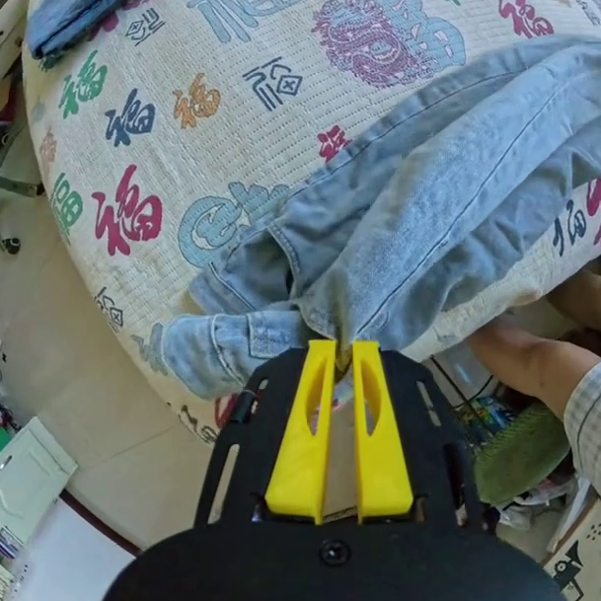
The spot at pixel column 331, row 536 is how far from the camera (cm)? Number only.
4.3
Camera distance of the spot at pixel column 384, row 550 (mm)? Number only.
39
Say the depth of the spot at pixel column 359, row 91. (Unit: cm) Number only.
27.4
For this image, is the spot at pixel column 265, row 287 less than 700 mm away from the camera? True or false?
True.
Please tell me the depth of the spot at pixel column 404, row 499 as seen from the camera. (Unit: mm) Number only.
52
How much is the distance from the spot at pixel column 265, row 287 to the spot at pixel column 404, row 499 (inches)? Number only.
11.2
